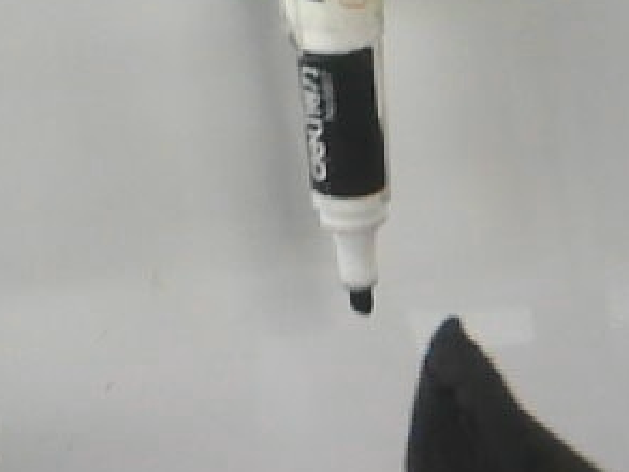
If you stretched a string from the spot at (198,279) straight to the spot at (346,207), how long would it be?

4.9 cm

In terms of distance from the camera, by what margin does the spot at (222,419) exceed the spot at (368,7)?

7.1 cm

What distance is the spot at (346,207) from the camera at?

19.6 cm

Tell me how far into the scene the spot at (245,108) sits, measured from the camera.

21.1 cm

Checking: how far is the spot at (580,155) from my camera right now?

22.9 cm

